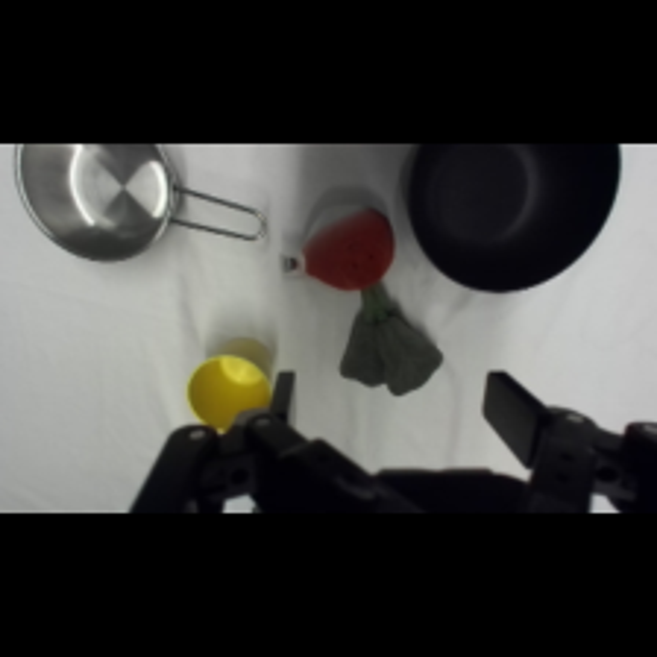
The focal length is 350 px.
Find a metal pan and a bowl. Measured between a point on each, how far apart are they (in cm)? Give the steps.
Metal pan: at (92, 197), depth ≈ 34.3 cm
Bowl: at (511, 212), depth ≈ 35.7 cm
Gap in the image plane ≈ 41.3 cm
Depth gap = 35.7 - 34.3 = 1.4 cm
Total distance = √(gap in the image plane² + depth gap²) = √(41.3² + 1.4²) = 41.3 cm
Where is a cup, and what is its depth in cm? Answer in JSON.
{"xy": [227, 388], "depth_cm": 40.2}
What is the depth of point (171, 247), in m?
0.364
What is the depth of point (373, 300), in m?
0.350
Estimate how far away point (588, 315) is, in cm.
39.5
